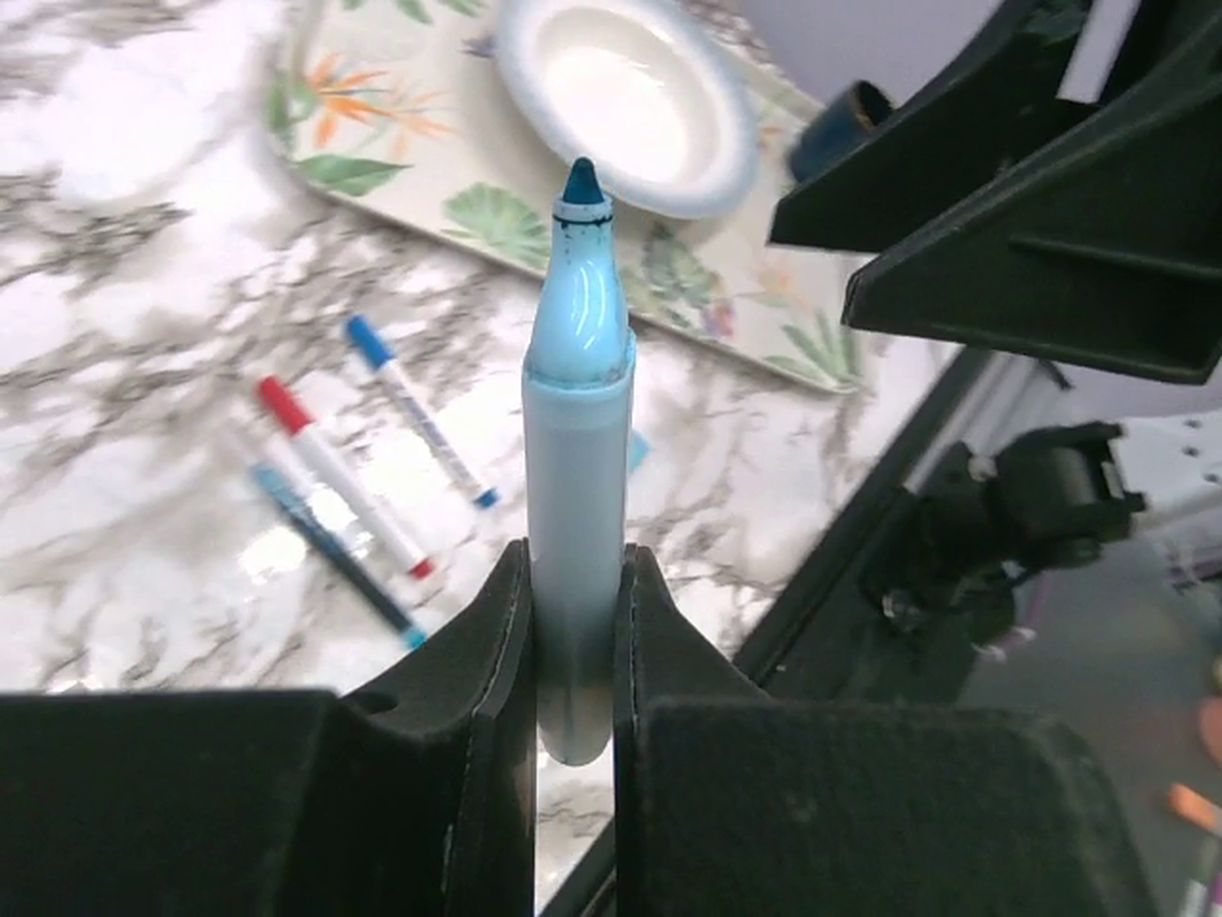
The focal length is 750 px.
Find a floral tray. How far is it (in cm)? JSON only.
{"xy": [392, 113], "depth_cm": 45.5}
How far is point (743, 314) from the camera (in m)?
0.55
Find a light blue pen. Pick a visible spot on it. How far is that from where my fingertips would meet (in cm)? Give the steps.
Where the fingertips would meet: at (584, 562), depth ≈ 14.9 cm
Light blue pen: at (579, 367), depth ≈ 9.0 cm
Forward = object depth - fingertip depth = 9.0 - 14.9 = -5.9 cm
Right of the fingertips ≈ 0.2 cm
Down from the fingertips ≈ -3.1 cm
Total distance = √(forward² + right² + down²) = √((-5.9)² + 0.2² + (-3.1)²) = 6.7 cm
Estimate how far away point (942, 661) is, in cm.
54.2
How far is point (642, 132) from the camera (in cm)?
54.0
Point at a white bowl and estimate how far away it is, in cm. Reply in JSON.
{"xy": [621, 85], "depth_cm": 54.6}
